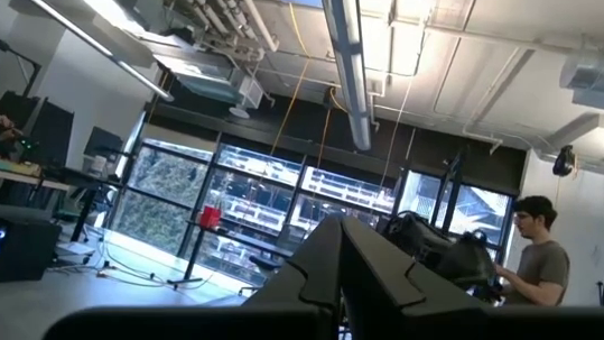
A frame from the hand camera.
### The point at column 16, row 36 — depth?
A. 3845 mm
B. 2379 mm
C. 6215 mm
A

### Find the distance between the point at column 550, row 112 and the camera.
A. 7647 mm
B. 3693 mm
B

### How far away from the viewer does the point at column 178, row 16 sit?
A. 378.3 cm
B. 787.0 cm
A

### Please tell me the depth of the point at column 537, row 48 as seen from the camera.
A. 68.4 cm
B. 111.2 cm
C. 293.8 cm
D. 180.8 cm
C

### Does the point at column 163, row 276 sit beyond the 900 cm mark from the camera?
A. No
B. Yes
A

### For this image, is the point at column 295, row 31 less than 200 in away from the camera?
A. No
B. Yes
B

